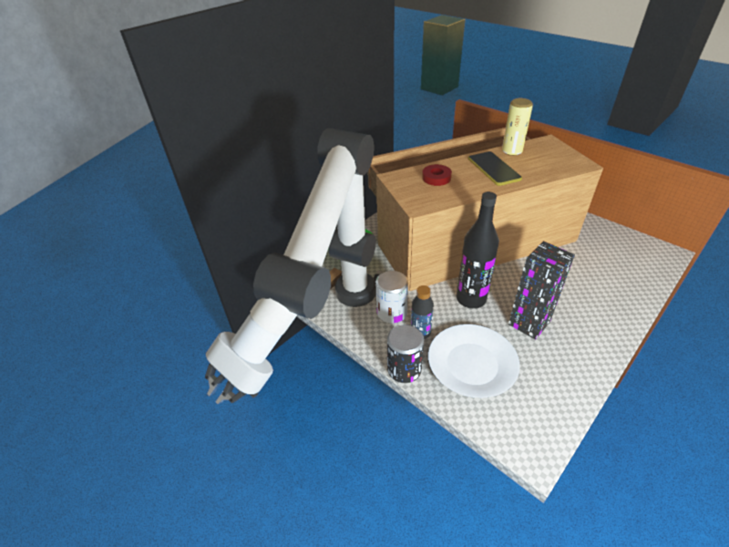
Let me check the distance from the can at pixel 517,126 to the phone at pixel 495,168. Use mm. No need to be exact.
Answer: 119 millimeters
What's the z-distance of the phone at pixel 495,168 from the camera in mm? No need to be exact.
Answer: 1118 millimeters
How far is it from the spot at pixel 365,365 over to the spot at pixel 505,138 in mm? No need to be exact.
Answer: 684 millimeters
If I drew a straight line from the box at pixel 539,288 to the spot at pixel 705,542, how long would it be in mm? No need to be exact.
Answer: 1016 millimeters
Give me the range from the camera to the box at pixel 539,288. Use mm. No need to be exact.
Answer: 929 millimeters
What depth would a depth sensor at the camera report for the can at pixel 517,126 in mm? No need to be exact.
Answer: 1119 millimeters
